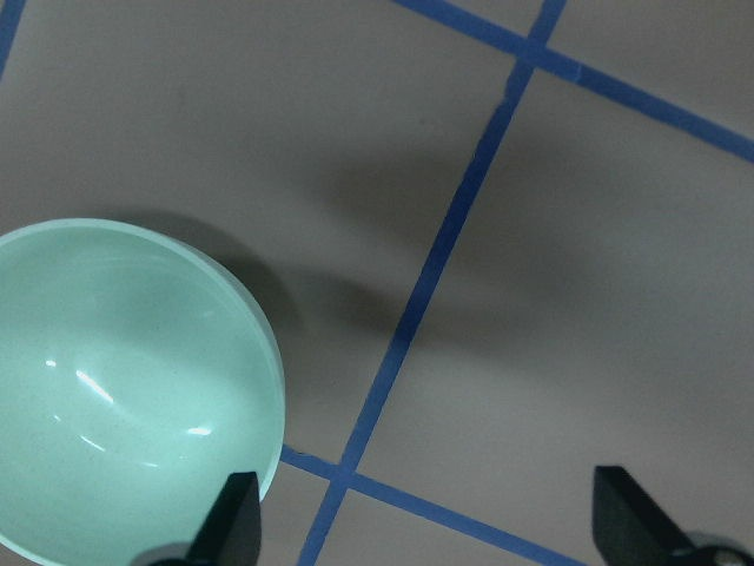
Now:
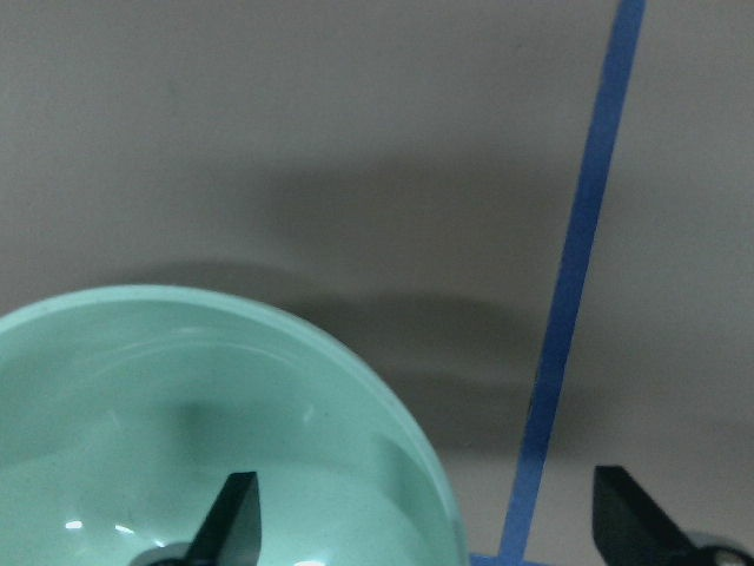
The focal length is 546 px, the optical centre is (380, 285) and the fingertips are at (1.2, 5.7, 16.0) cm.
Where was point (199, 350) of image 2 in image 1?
[153, 271]
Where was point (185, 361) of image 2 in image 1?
[142, 276]
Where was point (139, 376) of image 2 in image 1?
[114, 282]
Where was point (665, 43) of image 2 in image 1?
[525, 130]
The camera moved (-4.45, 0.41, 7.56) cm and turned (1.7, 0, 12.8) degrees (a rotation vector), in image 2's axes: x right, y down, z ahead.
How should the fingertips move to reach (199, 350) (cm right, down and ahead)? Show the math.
Same point in image 1: (153, 271)
Lens distortion: small
Without the rotation = (153, 271) rotated by (-1.7, 0, -12.8) degrees = (157, 338)
Disparity in x = 157 - 199 = -42 px
Pixels from centre = 157 - 380 = -223 px
Depth = (focal length * move right - pixels from centre * move ahead) / disparity = (546 * (-4.45) - (-223) * 7.56) / (-42) = (-2429.7 - (-1685.88)) / (-42) = -743.82 / (-42) = 17.7 cm
Right of the camera = (x - centre x) * depth / focal length = (199 - 380) * 17.7 / 546 = -5.9 cm
Down from the camera = (y - centre y) * depth / focal length = (350 - 285) * 17.7 / 546 = 2.1 cm
From the fingertips = (right, down, depth) - fingertips = (-5.9, 2.1, 17.7) - (1.2, 5.7, 16.0) = (-7.1, -3.6, 1.7) cm
If I closed now, would that point be between the fingertips? no
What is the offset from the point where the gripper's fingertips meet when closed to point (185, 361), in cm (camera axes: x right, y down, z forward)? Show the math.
Same point in image 1: (142, 276)
Lens distortion: small
Without the rotation = (142, 276) rotated by (-1.7, 0, -12.8) degrees = (147, 345)
Disparity in x = 147 - 185 = -38 px
Pixels from centre = 147 - 380 = -233 px
Depth = (focal length * move right - pixels from centre * move ahead) / disparity = (546 * (-4.45) - (-233) * 7.56) / (-38) = (-2429.7 - (-1761.48)) / (-38) = -668.22 / (-38) = 17.6 cm
Right of the camera = (x - centre x) * depth / focal length = (185 - 380) * 17.6 / 546 = -6.3 cm
Down from the camera = (y - centre y) * depth / focal length = (361 - 285) * 17.6 / 546 = 2.4 cm
From the fingertips = (right, down, depth) - fingertips = (-6.3, 2.4, 17.6) - (1.2, 5.7, 16.0) = (-7.5, -3.3, 1.6) cm
If I closed now, would that point be between the fingertips? no
